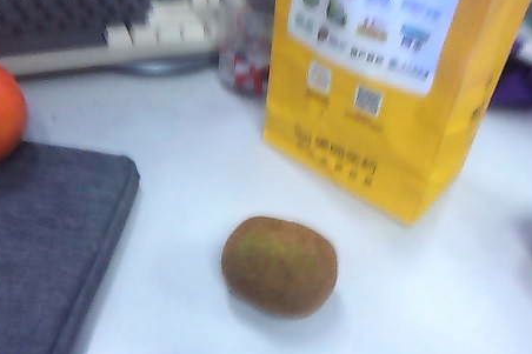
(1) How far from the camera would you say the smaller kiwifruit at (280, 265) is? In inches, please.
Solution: About 11.8 in from the camera.
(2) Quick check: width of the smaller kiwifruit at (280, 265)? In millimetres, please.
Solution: Around 69 mm across.
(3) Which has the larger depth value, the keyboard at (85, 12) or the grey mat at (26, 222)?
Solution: The more distant is the keyboard.
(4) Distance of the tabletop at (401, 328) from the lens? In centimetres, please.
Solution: Roughly 33.2 cm.
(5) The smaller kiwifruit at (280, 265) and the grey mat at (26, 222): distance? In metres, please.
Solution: I get 0.159 m.
